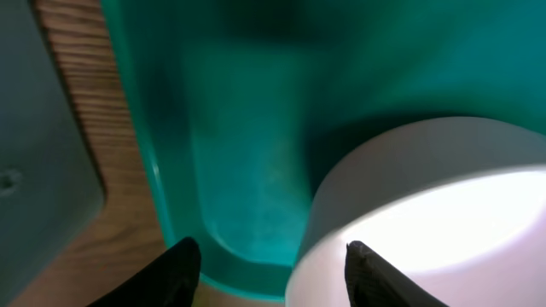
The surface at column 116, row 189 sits 15cm from the camera.
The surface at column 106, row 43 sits 11cm from the camera.
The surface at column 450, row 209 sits 13cm from the camera.
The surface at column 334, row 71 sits 10cm from the camera.
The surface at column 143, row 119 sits 10cm from the camera.
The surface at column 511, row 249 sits 14cm from the camera.
